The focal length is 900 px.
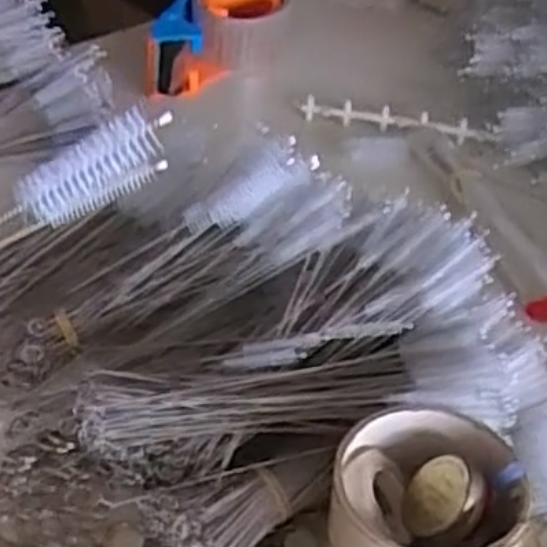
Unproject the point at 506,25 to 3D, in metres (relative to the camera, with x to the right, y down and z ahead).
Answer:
(0.180, -0.193, 0.736)

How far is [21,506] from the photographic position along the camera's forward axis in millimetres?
454

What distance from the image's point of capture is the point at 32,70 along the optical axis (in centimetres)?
76.5

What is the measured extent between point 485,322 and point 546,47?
1.052 ft

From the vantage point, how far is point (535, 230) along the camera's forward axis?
0.70 meters

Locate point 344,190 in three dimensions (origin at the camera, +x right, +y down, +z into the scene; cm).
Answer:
(3.9, -4.6, 51.7)

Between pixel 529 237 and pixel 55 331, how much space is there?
37.2cm

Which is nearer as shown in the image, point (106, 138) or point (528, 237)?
point (106, 138)

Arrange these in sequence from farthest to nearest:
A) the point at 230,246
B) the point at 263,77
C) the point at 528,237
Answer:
the point at 263,77 > the point at 528,237 > the point at 230,246

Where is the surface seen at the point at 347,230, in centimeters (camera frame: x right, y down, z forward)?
(4.0, -2.3, 50.3)

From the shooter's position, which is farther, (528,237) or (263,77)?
(263,77)

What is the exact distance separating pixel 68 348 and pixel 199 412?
0.12 metres

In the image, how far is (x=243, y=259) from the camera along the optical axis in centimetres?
52.8

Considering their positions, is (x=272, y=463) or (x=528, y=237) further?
(x=528, y=237)

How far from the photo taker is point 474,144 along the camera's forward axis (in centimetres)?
73.2

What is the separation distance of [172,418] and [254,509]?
0.195 ft

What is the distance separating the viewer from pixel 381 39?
0.87 m

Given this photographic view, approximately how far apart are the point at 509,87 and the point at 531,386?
343mm

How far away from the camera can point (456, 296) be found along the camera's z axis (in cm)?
47.2

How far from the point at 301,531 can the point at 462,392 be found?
10.9cm

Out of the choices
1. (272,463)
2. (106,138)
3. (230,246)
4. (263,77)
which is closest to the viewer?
(106,138)

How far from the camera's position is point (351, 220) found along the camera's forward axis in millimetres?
505

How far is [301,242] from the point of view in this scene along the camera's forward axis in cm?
50.7
